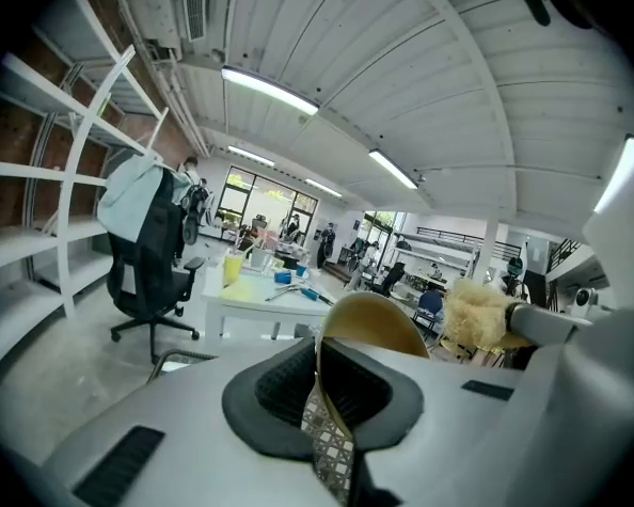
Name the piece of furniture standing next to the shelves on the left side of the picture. It is a black office chair on a wheeled base.
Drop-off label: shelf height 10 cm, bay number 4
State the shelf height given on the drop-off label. 10 cm
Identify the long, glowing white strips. Ceiling lights
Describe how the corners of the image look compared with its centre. The corners are dark, while the centre is brightly lit.
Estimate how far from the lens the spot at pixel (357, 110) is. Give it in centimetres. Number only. 176
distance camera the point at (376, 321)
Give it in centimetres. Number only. 13
